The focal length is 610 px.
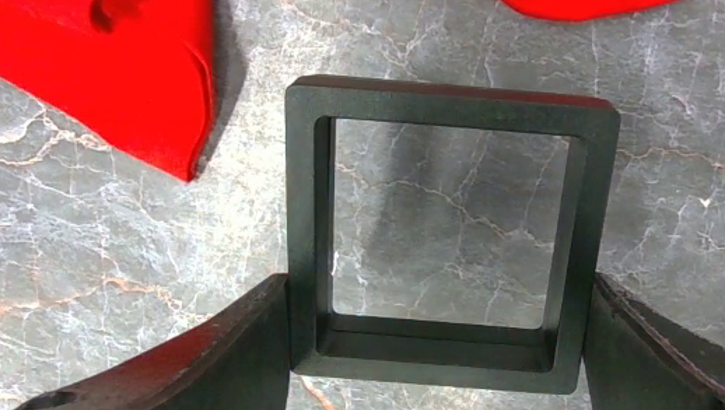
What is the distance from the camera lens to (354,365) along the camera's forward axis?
14.3cm

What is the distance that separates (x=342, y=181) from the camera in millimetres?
187

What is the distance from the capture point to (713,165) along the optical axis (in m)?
0.16

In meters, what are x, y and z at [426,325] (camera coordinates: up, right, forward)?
(-0.031, 0.016, 0.153)

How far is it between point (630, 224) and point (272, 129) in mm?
111

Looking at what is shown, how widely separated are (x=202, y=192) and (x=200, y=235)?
0.01 m

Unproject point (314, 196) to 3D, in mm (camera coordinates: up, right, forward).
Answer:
(2, -10, 135)

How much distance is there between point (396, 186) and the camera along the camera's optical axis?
0.18 m

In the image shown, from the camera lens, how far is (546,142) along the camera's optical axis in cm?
17.1

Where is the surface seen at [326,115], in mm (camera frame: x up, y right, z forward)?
(19, -7, 129)

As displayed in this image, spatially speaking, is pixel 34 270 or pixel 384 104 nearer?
pixel 384 104

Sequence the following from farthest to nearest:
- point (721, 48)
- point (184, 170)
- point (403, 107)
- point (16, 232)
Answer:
point (16, 232), point (184, 170), point (721, 48), point (403, 107)

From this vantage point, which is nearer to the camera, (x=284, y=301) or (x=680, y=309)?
(x=284, y=301)

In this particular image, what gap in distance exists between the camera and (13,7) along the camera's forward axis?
18.3cm

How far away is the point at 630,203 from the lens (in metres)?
0.17

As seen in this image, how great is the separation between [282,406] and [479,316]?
0.247ft

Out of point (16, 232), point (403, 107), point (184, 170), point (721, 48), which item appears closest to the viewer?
point (403, 107)

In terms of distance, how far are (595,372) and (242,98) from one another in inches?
4.97

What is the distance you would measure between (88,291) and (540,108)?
0.538 feet

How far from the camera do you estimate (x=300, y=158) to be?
5.24 inches

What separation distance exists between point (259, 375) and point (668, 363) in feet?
0.24

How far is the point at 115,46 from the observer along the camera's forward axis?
0.610 ft
